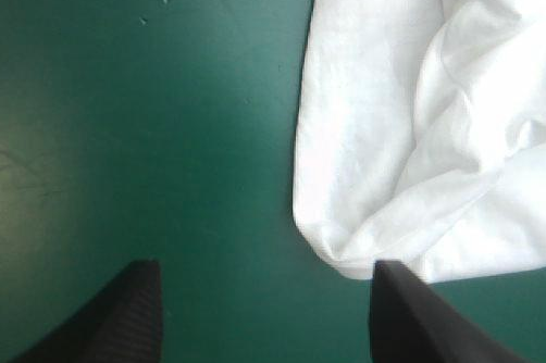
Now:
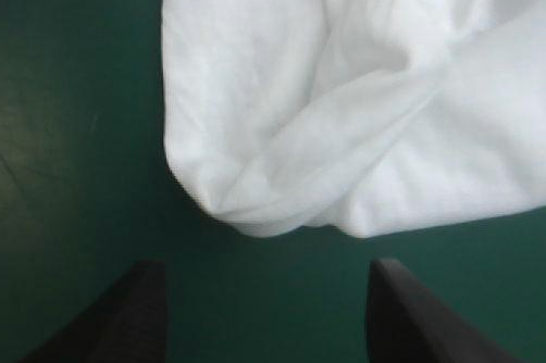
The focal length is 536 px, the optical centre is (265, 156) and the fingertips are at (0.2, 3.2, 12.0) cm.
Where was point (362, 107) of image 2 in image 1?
[444, 193]
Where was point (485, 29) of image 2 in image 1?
[527, 147]
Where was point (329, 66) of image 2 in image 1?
[416, 163]
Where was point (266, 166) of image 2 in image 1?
[373, 229]
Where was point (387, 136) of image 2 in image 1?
[458, 214]
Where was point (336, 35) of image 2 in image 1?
[425, 144]
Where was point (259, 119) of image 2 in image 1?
[360, 195]
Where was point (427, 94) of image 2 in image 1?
[487, 187]
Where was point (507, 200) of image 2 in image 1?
[527, 260]
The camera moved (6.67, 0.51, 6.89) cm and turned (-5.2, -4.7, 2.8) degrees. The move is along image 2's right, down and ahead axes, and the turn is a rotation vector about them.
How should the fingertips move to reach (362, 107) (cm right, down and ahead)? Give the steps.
In image 1: (444, 193)
Lens distortion: small
With the camera's turn undone = (444, 193) rotated by (5.2, 4.7, -2.8) degrees = (495, 135)
Disparity in x = 495 − 362 = 133 px
Pixels from centre = 495 − 265 = 230 px
Depth = (focal length × move right − pixels from centre × move ahead) ÷ disparity = (536 × 6.67 − 230 × 6.89) ÷ 133 = (3575.12 − 1584.7) ÷ 133 = 1990.42 ÷ 133 = 15.0 cm
Right of the camera = (x − centre x) × depth ÷ focal length = (362 − 265) × 15.0 ÷ 536 = 2.7 cm
Down from the camera = (y − centre y) × depth ÷ focal length = (107 − 156) × 15.0 ÷ 536 = -1.4 cm
Offset = (right, down, depth) − fingertips = (2.7, -1.4, 15.0) − (0.2, 3.2, 12.0) = (2.5, -4.6, 3.0) cm
Between the fingers? no
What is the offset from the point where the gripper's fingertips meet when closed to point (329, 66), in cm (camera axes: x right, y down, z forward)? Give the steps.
In image 1: (416, 163)
Lens distortion: small
With the camera's turn undone = (416, 163) rotated by (5.2, 4.7, -2.8) degrees = (464, 105)
Disparity in x = 464 − 329 = 135 px
Pixels from centre = 464 − 265 = 199 px
Depth = (focal length × move right − pixels from centre × move ahead) ÷ disparity = (536 × 6.67 − 199 × 6.89) ÷ 135 = (3575.12 − 1371.11) ÷ 135 = 2204.01 ÷ 135 = 16.3 cm
Right of the camera = (x − centre x) × depth ÷ focal length = (329 − 265) × 16.3 ÷ 536 = 1.9 cm
Down from the camera = (y − centre y) × depth ÷ focal length = (66 − 156) × 16.3 ÷ 536 = -2.7 cm
Offset = (right, down, depth) − fingertips = (1.9, -2.7, 16.3) − (0.2, 3.2, 12.0) = (1.7, -5.9, 4.3) cm
Between the fingers? no
